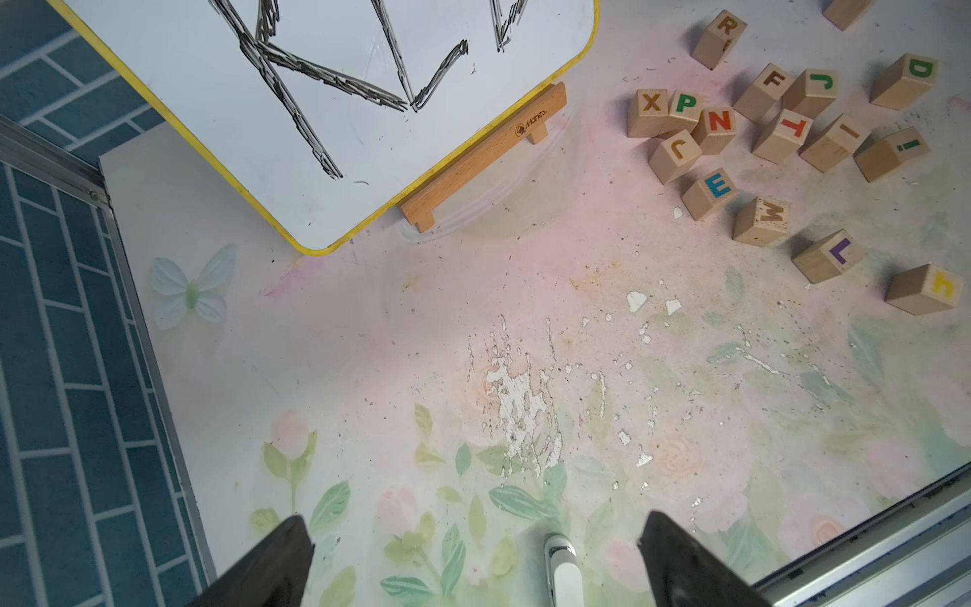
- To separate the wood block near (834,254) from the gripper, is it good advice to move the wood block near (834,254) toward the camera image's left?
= no
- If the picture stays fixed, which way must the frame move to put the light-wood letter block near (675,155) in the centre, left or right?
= right
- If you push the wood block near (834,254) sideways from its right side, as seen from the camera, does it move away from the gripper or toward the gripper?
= toward the gripper
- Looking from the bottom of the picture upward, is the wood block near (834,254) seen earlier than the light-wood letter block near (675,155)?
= yes
